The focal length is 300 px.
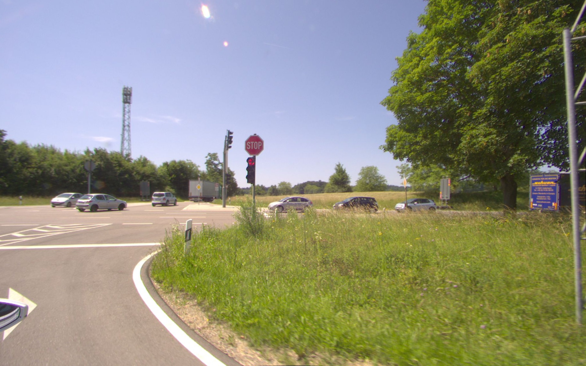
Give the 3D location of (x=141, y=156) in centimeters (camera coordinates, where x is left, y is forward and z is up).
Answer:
(3770, 7456, 769)

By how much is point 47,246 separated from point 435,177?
45.8 m

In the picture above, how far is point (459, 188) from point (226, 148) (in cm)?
3514

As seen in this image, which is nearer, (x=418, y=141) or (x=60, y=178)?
(x=418, y=141)

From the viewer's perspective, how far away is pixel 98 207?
24.6m

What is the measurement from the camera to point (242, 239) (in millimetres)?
9392

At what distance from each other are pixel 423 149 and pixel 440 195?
3140cm

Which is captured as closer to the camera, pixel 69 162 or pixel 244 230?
pixel 244 230

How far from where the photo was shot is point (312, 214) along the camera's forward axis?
12.3 metres

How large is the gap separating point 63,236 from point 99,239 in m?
1.89

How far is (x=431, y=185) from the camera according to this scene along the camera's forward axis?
46.2m

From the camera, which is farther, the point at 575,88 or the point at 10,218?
the point at 10,218

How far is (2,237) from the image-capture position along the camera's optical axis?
1033 cm

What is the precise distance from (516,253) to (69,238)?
13.2m

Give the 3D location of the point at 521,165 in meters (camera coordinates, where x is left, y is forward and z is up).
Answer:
(-7.87, 10.36, 0.77)

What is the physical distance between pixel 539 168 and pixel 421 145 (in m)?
6.10

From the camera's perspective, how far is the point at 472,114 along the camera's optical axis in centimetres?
1302

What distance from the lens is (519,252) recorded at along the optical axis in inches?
242

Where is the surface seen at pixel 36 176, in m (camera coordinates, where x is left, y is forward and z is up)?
(42.85, 49.98, 1.93)

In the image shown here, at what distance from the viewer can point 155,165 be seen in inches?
2951

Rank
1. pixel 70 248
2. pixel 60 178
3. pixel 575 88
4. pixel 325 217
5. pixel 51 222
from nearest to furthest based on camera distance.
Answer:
pixel 575 88 → pixel 70 248 → pixel 325 217 → pixel 51 222 → pixel 60 178

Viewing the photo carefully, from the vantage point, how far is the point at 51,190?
52057 millimetres

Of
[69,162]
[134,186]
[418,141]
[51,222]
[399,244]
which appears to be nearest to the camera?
[399,244]
